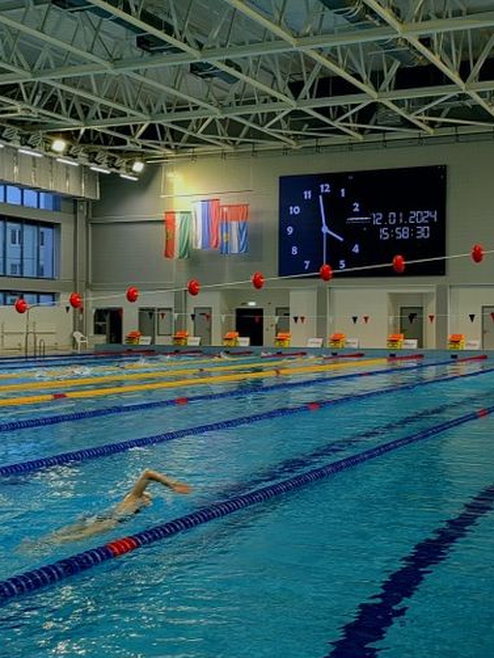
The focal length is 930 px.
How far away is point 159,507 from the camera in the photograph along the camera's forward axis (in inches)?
260

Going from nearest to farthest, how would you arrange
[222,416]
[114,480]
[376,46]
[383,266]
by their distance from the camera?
[114,480] → [222,416] → [376,46] → [383,266]

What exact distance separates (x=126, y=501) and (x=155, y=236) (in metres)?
25.3

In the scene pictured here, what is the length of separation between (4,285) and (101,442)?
19.7 m

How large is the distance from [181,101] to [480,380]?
39.7 ft

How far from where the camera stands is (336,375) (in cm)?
1865

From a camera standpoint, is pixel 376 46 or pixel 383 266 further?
pixel 383 266

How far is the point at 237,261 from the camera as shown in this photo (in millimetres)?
29667

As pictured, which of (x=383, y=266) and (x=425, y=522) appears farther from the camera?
(x=383, y=266)

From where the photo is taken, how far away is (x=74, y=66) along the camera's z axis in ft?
60.9

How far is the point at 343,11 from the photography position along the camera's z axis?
51.0 feet

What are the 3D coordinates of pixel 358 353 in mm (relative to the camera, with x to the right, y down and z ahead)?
(3199, 697, 26880)

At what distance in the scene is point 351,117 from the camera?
2642cm

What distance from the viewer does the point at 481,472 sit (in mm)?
8039

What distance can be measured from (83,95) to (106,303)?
11.7m

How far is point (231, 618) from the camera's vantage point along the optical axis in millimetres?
4299

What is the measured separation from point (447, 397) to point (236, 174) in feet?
54.7

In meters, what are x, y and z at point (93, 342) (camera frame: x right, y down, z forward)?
(-5.27, 0.47, 31.87)

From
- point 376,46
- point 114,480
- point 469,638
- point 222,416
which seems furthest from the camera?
point 376,46

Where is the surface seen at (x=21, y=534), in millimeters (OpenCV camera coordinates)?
(-1434, 1303, 5898)

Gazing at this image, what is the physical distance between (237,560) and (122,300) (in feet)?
88.5

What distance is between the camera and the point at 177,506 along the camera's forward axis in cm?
664

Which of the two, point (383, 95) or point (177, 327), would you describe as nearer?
point (383, 95)
